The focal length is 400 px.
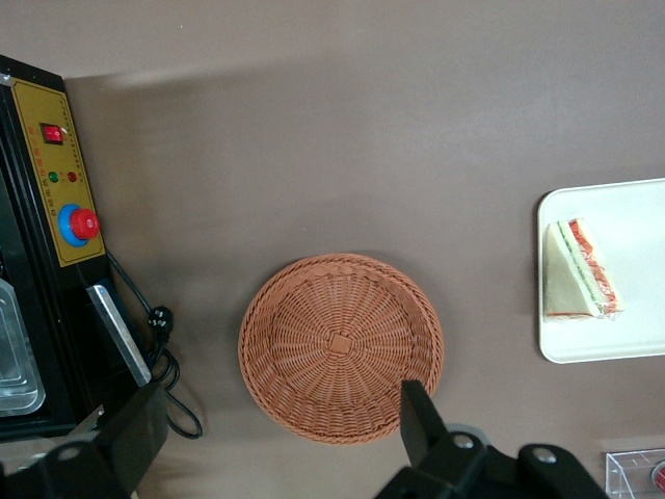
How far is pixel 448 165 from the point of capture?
0.572 metres

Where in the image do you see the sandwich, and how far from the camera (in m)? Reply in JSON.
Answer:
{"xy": [582, 270], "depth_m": 0.523}

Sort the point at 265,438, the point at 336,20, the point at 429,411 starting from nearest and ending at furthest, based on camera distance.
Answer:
the point at 429,411
the point at 336,20
the point at 265,438

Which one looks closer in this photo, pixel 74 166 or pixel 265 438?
pixel 74 166

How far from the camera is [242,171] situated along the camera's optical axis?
1.918 ft

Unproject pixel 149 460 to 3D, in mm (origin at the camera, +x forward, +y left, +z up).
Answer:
(133, 62, -68)

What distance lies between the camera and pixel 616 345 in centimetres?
60.9

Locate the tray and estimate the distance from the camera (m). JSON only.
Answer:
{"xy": [634, 333], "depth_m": 0.605}

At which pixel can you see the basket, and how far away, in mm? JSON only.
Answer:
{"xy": [342, 348], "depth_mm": 614}

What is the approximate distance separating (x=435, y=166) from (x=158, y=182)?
0.405 m

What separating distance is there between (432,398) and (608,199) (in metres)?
0.393

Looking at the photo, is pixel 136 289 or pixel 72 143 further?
pixel 136 289

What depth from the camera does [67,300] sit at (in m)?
0.510

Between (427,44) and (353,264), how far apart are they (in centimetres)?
31.5

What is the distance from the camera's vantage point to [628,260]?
1.922 ft

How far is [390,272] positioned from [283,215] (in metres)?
0.179

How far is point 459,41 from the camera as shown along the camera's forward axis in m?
0.542

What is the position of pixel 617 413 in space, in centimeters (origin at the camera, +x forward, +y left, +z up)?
(63.1, -44.5, -24.9)

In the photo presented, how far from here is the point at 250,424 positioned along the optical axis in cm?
66.0

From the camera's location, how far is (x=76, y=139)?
1.883 feet
